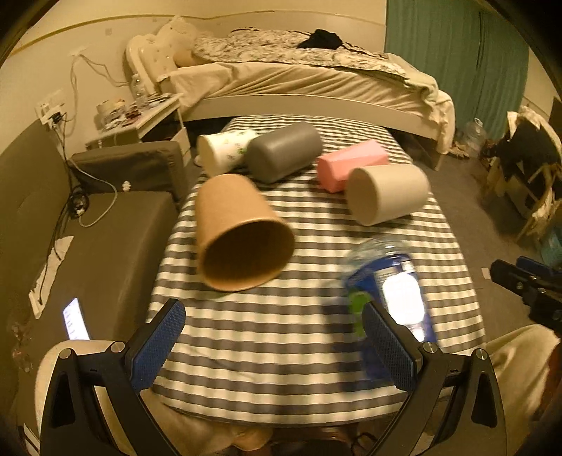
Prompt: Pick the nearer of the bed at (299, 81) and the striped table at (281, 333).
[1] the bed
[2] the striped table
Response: 2

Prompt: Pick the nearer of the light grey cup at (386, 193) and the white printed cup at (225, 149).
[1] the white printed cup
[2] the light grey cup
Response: 2

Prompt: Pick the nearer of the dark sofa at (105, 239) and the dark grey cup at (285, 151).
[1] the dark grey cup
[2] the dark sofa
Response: 1

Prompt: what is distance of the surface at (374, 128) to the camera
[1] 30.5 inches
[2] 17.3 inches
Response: 2

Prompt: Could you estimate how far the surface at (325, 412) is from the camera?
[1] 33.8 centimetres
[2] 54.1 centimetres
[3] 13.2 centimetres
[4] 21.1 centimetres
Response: 3

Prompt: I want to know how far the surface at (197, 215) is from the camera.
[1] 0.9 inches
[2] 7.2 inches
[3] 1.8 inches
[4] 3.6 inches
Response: 2

